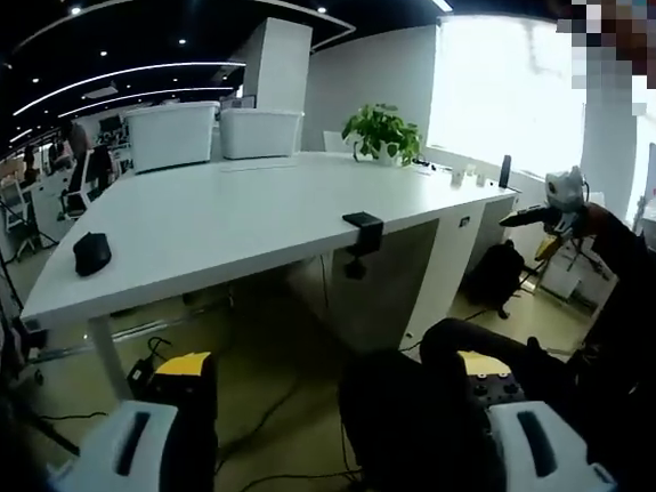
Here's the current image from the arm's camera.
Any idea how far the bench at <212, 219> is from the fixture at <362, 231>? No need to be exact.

241 millimetres

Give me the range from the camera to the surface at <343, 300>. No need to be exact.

963 millimetres

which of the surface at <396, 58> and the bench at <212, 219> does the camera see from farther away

the surface at <396, 58>

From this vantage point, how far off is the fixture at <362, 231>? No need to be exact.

366 millimetres

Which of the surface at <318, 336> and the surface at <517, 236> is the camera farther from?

the surface at <517, 236>

